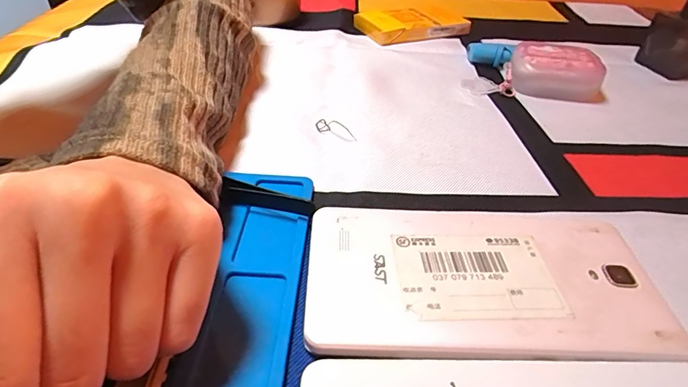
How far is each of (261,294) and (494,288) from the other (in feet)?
0.307

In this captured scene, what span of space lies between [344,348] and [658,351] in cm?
11.2

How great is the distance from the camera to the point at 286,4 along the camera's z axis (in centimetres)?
43.0

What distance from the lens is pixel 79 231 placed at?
0.357 ft

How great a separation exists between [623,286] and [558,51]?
224mm

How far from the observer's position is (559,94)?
1.081ft

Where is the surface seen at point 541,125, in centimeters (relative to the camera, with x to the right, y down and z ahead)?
(13.6, -4.7, 30.6)

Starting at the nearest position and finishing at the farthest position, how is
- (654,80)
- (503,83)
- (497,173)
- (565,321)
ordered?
(565,321) → (497,173) → (503,83) → (654,80)

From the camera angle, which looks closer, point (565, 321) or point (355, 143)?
point (565, 321)

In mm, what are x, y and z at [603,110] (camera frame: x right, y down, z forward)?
(189, -60, 322)

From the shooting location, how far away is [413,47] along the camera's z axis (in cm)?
40.7

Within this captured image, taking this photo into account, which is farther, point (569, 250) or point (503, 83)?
point (503, 83)

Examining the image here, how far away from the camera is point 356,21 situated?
1.432 feet

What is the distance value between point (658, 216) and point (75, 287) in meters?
0.260

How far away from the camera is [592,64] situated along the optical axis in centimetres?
32.8

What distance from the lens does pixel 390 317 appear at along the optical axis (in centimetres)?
16.3

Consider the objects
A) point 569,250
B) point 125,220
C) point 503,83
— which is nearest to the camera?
point 125,220

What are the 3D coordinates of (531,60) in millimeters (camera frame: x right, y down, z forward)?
(143, -101, 337)

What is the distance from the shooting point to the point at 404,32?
414 mm

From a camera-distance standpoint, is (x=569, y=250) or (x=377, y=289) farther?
(x=569, y=250)

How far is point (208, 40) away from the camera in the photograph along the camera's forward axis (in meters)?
0.267

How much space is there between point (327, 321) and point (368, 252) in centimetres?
3.6

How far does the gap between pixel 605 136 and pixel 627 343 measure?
175 mm
